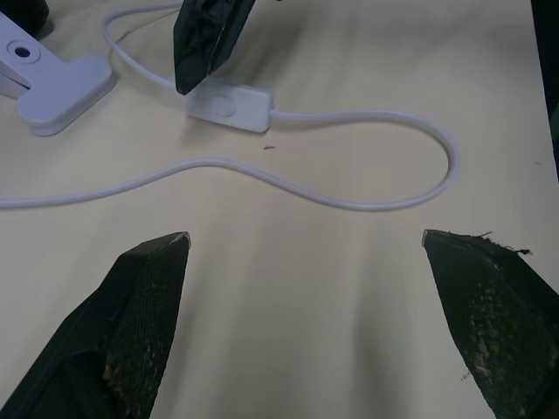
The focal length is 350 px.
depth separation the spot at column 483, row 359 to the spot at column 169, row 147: 143 mm
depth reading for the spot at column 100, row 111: 241 mm
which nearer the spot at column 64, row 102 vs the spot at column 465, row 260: the spot at column 465, row 260
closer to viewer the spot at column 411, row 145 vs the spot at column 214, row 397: the spot at column 214, row 397
